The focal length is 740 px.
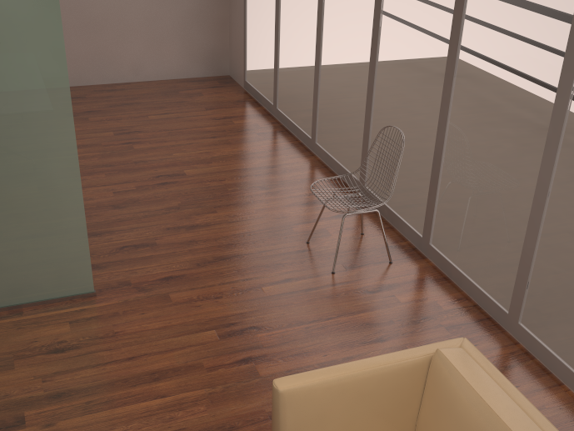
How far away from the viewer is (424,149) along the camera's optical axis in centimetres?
505

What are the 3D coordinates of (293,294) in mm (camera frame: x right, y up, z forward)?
(43, -511, 4718)

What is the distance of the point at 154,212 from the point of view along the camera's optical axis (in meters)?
5.71

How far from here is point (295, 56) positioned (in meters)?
7.02

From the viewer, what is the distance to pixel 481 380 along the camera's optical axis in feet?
8.83

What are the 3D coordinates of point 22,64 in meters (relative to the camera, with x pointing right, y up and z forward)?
(-1.37, 0.78, 3.92)

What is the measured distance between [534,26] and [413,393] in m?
2.10

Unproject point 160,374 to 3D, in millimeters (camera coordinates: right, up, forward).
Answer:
(-688, -864, 3958)

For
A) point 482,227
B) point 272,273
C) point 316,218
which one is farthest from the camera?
point 316,218

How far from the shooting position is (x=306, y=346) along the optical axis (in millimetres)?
4224

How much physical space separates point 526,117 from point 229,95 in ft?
16.0

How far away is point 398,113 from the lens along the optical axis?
533 centimetres

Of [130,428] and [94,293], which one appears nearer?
[130,428]

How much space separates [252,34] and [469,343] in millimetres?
5788

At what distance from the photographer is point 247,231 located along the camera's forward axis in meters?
5.48

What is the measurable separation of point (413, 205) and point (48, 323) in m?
2.60

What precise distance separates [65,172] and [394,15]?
251 centimetres

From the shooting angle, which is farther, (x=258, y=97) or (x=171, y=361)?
(x=258, y=97)

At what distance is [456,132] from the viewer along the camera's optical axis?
4.67 meters

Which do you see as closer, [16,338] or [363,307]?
[16,338]

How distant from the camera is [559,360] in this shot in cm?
398

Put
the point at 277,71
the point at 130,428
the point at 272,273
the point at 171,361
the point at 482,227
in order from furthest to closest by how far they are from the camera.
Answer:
1. the point at 277,71
2. the point at 272,273
3. the point at 482,227
4. the point at 171,361
5. the point at 130,428

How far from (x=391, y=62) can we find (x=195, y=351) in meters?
2.54
